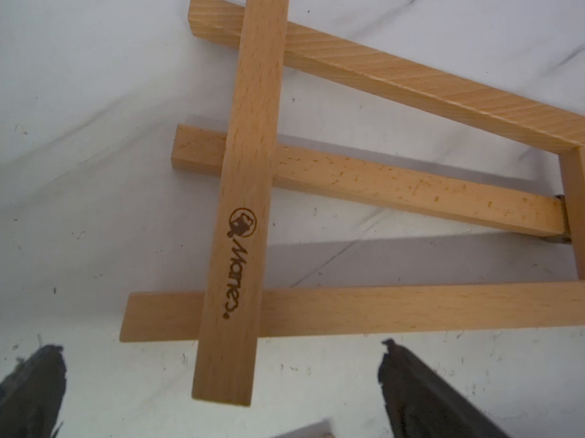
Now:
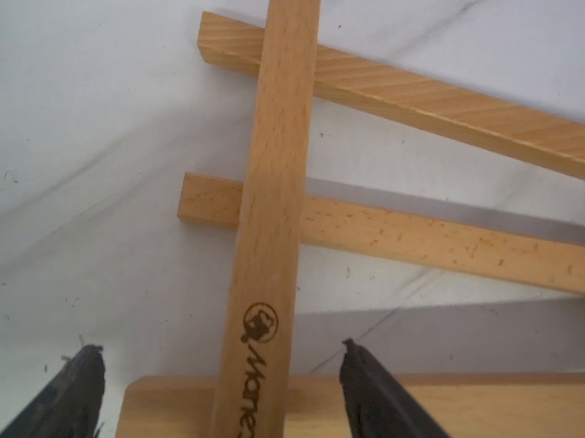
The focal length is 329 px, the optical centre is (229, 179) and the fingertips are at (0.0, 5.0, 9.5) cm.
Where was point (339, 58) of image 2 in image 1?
[307, 33]
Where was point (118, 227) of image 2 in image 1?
[117, 172]
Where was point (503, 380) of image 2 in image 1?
[436, 284]
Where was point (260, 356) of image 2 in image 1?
[242, 246]
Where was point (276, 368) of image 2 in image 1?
[254, 257]
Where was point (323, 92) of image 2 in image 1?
[294, 61]
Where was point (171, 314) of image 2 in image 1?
[164, 244]
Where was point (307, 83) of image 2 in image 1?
[279, 44]
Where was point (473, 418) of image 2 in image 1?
[412, 311]
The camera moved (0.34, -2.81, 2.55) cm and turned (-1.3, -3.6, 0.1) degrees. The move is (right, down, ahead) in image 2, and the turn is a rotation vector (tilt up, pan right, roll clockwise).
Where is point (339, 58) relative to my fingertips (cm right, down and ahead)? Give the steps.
Same point in image 1: (307, 33)
Lens distortion: small, but non-square pixels can throw off triangulation
Depth ≈ 15.7 cm
Right of the camera ≈ 5.3 cm
Down from the camera ≈ -5.4 cm
From the fingertips = (right, down, depth) - fingertips = (5.3, -5.4, 15.7) - (0.0, 5.0, 9.5) = (5.3, -10.4, 6.2) cm
Is that point where the fingertips would close? no
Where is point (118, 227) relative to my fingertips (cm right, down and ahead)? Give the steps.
Same point in image 1: (117, 172)
Lens distortion: small
With the camera's turn undone = (117, 172) rotated by (1.3, 3.6, -0.1) degrees = (140, 165)
Shift in y = 165 - 227 = -62 px
Pixels from centre = 165 - 179 = -14 px
Depth = (focal length * move down - pixels from centre * move ahead) / shift = (329 * (-2.81) - (-14) * 2.55) / (-62) = (-924.49 - (-35.7)) / (-62) = -888.79 / (-62) = 14.3 cm
Right of the camera = (x - centre x) * depth / focal length = (118 - 229) * 14.3 / 329 = -4.8 cm
Down from the camera = (y - centre y) * depth / focal length = (227 - 179) * 14.3 / 329 = 2.1 cm
From the fingertips = (right, down, depth) - fingertips = (-4.8, 2.1, 14.3) - (0.0, 5.0, 9.5) = (-4.8, -2.9, 4.8) cm
Is that point where the fingertips would close? no
